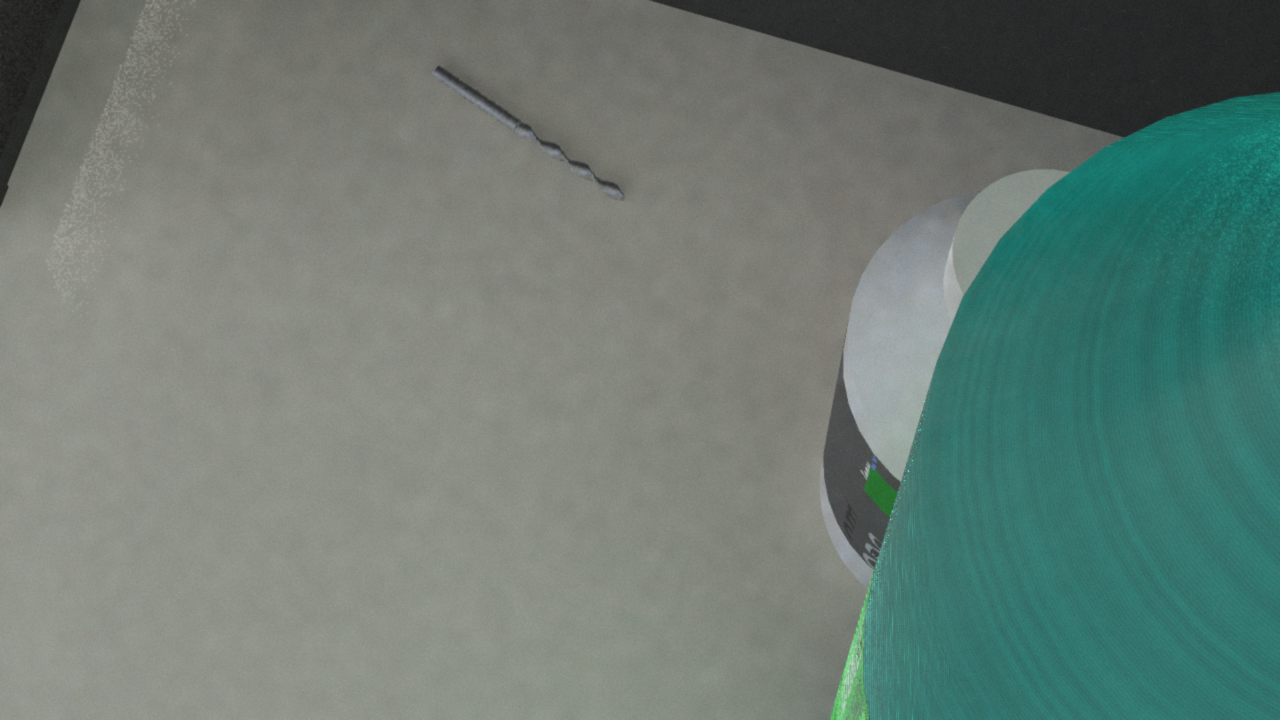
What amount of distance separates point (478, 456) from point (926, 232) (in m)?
0.125

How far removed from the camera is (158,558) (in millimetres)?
470

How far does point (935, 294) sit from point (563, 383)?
124 mm

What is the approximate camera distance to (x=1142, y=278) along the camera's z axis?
0.676 ft

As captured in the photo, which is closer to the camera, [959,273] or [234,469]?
[959,273]

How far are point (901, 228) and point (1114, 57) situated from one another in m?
0.095

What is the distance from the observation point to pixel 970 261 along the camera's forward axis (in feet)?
1.179

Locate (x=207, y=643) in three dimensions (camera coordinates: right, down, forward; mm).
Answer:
(-87, 57, 463)

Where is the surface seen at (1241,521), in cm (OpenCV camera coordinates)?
(5.0, 1.3, 19.2)

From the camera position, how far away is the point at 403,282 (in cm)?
49.0

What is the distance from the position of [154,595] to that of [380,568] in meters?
0.046

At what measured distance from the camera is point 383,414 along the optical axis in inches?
18.89

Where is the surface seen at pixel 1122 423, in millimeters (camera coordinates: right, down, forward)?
(42, 6, 203)

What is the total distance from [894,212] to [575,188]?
6.8 cm

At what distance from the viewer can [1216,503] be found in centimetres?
19.3

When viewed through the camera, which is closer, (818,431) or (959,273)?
(959,273)

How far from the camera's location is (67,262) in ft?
1.617

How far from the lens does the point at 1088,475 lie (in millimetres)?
206

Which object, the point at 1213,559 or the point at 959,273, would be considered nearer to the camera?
the point at 1213,559

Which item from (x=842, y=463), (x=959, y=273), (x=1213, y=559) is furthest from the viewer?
(x=842, y=463)

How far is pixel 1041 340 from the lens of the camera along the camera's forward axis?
21.7 cm

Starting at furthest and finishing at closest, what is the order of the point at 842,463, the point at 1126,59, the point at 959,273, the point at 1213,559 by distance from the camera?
the point at 1126,59
the point at 842,463
the point at 959,273
the point at 1213,559

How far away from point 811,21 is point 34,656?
209 mm
